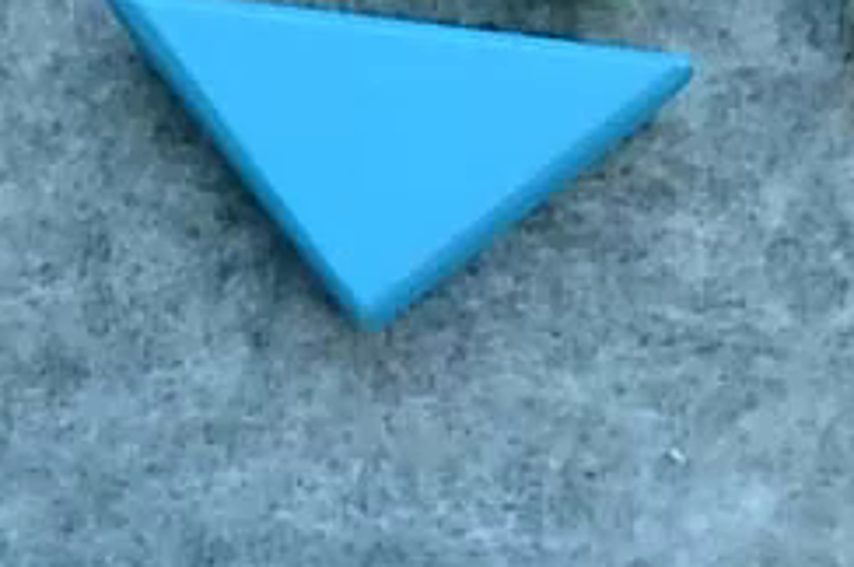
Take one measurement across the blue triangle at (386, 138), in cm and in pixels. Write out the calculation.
True span ≈ 2.4 cm
Edge pixels: (364, 323), (402, 17)
Span in pixels = √((402 − 364)² + (323 − 17)²) = 308 px
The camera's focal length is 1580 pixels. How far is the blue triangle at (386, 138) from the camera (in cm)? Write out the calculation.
Distance = focal length × true span / span in pixels = 1580 × 2.4 / 308 = 12.3 cm
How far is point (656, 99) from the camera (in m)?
0.124
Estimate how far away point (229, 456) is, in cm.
12.8
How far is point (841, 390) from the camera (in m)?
0.128
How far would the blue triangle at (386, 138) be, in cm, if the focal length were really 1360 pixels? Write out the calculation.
Distance = focal length × true span / span in pixels = 1360 × 2.4 / 308 = 10.6 cm
